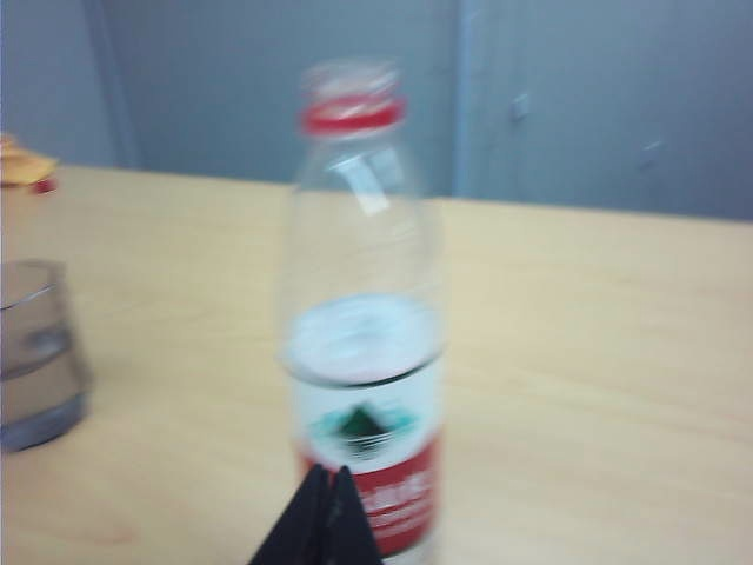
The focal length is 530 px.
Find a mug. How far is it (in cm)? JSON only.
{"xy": [35, 354], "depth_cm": 32.5}
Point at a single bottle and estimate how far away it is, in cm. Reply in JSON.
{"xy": [362, 319], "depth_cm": 19.1}
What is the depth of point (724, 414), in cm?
34.5
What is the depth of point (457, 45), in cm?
175.3
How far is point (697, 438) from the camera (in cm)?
32.7
